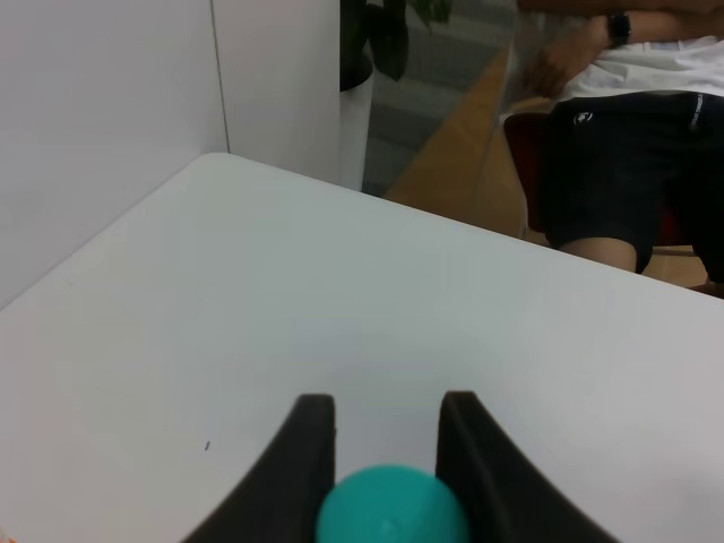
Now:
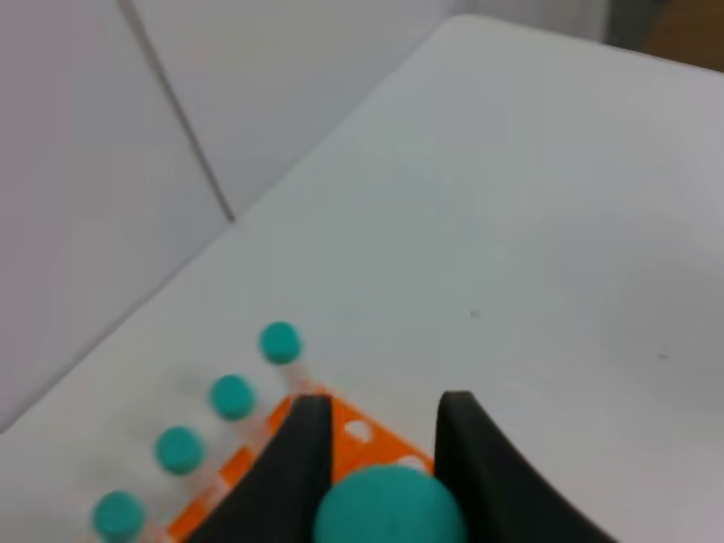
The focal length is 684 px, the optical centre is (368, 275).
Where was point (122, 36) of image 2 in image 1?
out of view
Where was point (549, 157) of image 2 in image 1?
[281, 265]
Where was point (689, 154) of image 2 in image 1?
[402, 263]
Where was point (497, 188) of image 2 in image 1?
[230, 294]
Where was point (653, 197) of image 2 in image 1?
[372, 301]
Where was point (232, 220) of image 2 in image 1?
out of view
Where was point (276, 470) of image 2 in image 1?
on the gripper
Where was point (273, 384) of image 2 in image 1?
out of view
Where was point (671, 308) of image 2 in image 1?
[386, 404]
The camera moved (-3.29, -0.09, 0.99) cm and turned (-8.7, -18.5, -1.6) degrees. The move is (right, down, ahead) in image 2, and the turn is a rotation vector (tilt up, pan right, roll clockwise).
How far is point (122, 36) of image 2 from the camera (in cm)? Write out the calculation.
In image 1: out of view, so can't triangulate
Depth by eye ≈ 44.2 cm
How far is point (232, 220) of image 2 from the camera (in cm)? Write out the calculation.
In image 1: out of view, so can't triangulate
Depth by eye ≈ 59.3 cm
